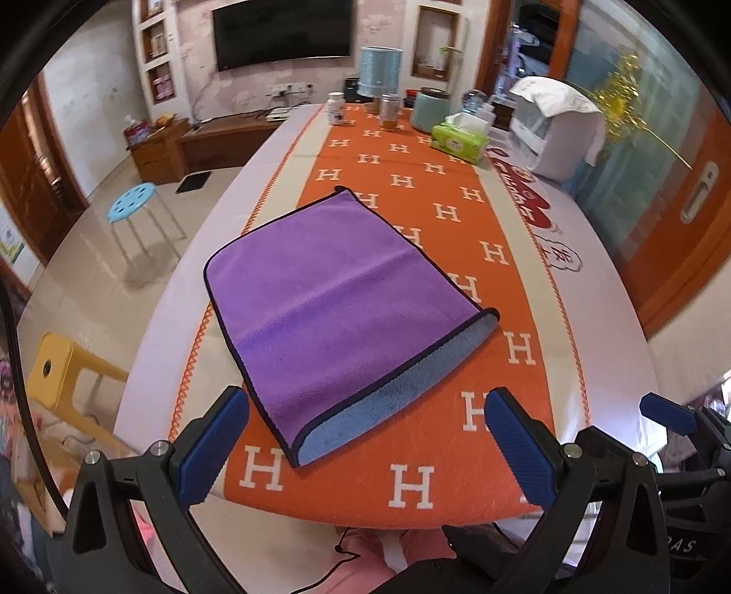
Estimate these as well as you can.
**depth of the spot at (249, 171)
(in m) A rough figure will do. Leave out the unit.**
0.54

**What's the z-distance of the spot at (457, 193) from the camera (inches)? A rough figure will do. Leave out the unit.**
20

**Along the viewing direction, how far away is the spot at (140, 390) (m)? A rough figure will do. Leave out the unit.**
0.26

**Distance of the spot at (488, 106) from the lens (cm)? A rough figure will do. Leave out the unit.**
64

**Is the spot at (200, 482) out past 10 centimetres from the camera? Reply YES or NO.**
NO.

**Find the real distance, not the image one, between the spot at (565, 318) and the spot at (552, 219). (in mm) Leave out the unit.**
293

